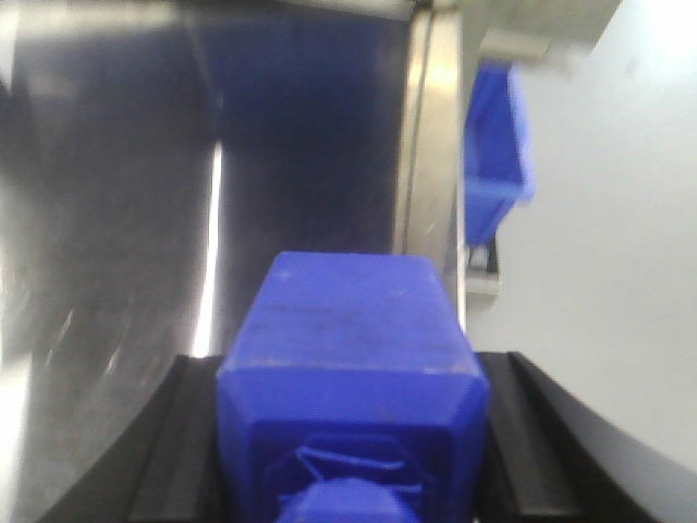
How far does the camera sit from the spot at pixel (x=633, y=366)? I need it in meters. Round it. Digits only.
1.17

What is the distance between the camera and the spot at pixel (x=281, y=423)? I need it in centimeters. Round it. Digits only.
8

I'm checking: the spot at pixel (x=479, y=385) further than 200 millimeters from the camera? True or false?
false

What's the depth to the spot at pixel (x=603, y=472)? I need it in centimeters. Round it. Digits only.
7

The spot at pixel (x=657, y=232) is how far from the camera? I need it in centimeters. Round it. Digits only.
143

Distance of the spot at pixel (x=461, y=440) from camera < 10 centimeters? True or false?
true

